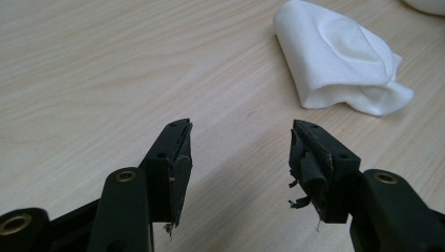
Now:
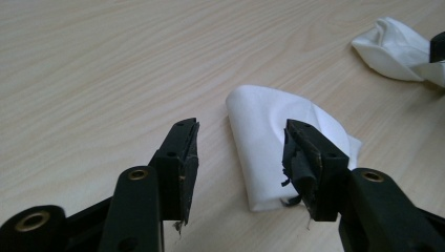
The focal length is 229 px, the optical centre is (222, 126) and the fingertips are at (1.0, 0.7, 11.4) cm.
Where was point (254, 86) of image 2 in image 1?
[302, 2]
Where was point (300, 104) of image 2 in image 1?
[346, 21]
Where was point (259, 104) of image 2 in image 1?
[309, 15]
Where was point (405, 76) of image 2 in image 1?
[443, 8]
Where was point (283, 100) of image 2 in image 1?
[330, 16]
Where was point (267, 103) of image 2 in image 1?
[315, 15]
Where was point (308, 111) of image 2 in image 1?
[354, 29]
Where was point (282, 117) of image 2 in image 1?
[330, 27]
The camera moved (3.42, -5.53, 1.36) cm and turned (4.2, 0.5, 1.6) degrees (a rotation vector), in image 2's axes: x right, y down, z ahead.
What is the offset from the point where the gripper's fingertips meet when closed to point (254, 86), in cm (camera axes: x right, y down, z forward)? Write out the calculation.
Same point in image 1: (302, 2)
Lens distortion: small
Corrected for the turn = (302, 2) rotated by (-4.2, -0.5, -1.6) degrees = (294, 21)
Disparity in y = 21 − 86 = -65 px
Pixels from centre = 21 − 126 = -105 px
Depth = (focal length × move down − pixels from centre × move ahead) / disparity = (229 × (-5.53) − (-105) × 1.36) / (-65) = (-1266.37 − (-142.8)) / (-65) = -1123.57 / (-65) = 17.3 cm
Right of the camera = (x − centre x) × depth / focal length = (254 − 222) × 17.3 / 229 = 2.4 cm
Down from the camera = (y − centre y) × depth / focal length = (86 − 126) × 17.3 / 229 = -3.0 cm
Offset = (right, down, depth) − fingertips = (2.4, -3.0, 17.3) − (1.0, 0.7, 11.4) = (1.4, -3.7, 5.9) cm
Is that point where the fingertips would close? no
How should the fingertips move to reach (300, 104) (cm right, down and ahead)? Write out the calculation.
Same point in image 1: (346, 21)
Lens distortion: small
Corrected for the turn = (346, 21) rotated by (-4.2, -0.5, -1.6) degrees = (337, 38)
Disparity in y = 38 − 104 = -66 px
Pixels from centre = 38 − 126 = -88 px
Depth = (focal length × move down − pixels from centre × move ahead) / disparity = (229 × (-5.53) − (-88) × 1.36) / (-66) = (-1266.37 − (-119.68)) / (-66) = -1146.69 / (-66) = 17.4 cm
Right of the camera = (x − centre x) × depth / focal length = (300 − 222) × 17.4 / 229 = 5.9 cm
Down from the camera = (y − centre y) × depth / focal length = (104 − 126) × 17.4 / 229 = -1.7 cm
Offset = (right, down, depth) − fingertips = (5.9, -1.7, 17.4) − (1.0, 0.7, 11.4) = (4.9, -2.4, 6.0) cm
Is that point where the fingertips would close? no
